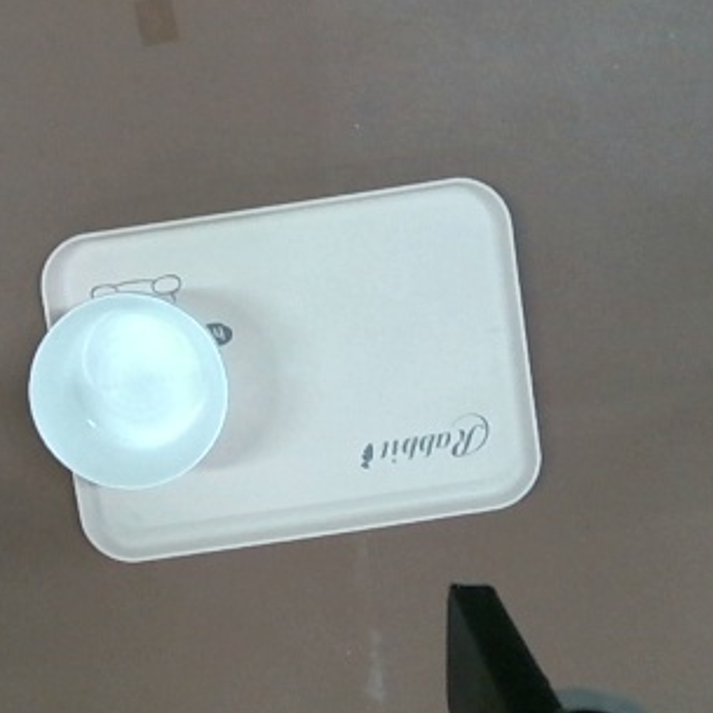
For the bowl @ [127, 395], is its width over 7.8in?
no
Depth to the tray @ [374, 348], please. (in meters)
Depth: 0.597m.
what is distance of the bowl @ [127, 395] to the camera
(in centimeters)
It's 58.5cm away.
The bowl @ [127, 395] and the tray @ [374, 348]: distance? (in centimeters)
I'd say 16.3cm.
